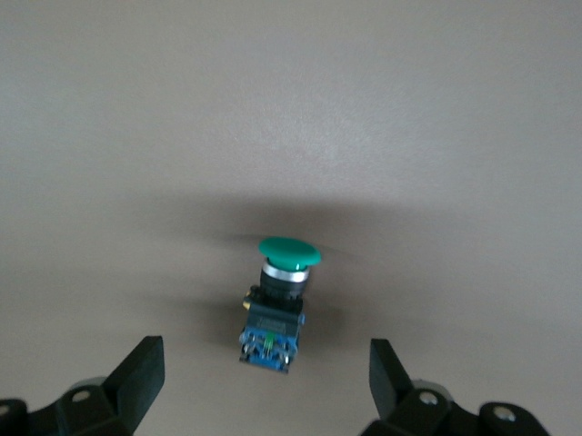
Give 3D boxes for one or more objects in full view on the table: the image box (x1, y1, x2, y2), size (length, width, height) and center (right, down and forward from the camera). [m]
- green push button switch: [258, 237, 321, 272], [0.036, 0.016, 0.030], [0.000, 0.022, 0.221] m

